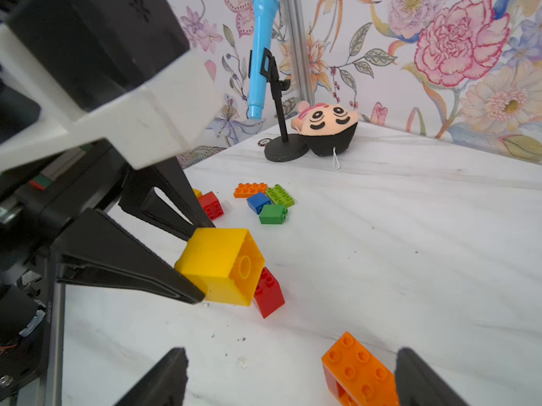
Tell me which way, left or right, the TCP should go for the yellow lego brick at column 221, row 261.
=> left
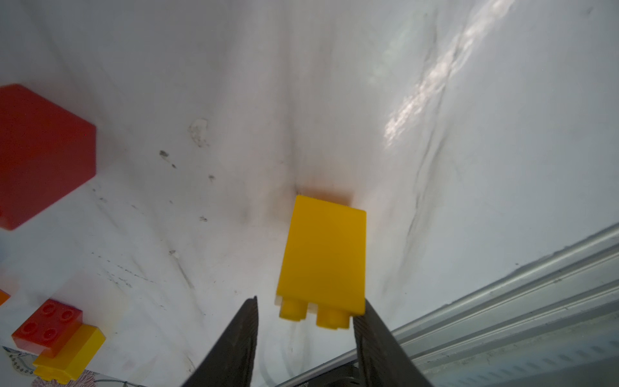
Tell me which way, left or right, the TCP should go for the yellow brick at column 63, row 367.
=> left
